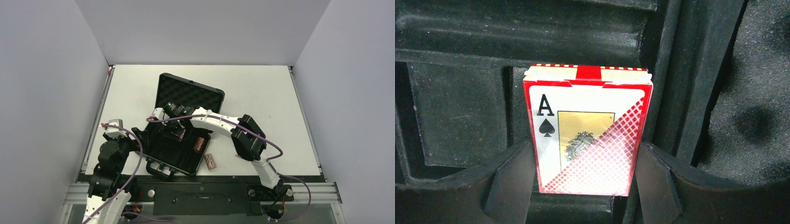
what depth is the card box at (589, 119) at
11.5 centimetres.
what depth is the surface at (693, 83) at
12.1 centimetres.
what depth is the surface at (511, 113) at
17.4 centimetres.
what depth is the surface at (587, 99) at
10.8 centimetres.
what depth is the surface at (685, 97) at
12.7 centimetres.
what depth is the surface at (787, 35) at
11.0 centimetres.
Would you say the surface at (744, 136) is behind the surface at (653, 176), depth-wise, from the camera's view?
Yes.
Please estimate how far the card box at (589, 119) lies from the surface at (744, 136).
9.5 centimetres.
